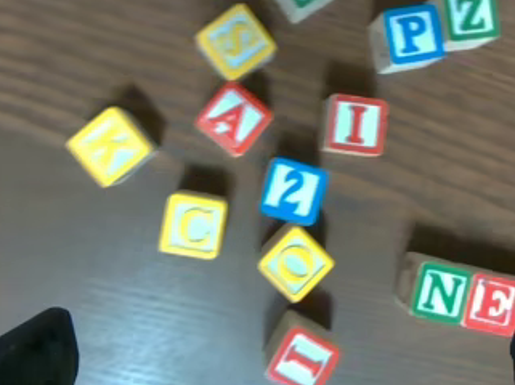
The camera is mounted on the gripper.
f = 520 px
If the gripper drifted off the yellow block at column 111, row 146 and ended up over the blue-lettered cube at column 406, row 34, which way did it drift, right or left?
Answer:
Right.
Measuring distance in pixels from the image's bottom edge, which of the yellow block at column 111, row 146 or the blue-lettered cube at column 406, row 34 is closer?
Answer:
The yellow block.
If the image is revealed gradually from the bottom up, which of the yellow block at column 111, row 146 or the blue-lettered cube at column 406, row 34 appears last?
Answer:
The blue-lettered cube.
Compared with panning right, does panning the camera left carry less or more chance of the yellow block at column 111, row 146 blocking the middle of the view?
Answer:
More.
